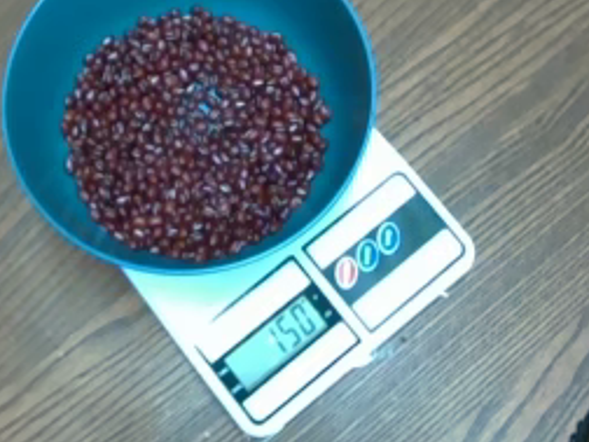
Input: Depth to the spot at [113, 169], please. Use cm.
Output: The depth is 37.1 cm.
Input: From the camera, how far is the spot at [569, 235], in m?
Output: About 0.426 m.
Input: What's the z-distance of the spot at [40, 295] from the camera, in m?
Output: Roughly 0.411 m from the viewpoint.
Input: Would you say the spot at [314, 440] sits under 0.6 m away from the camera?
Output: yes
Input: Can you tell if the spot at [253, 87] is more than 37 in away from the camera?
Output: no
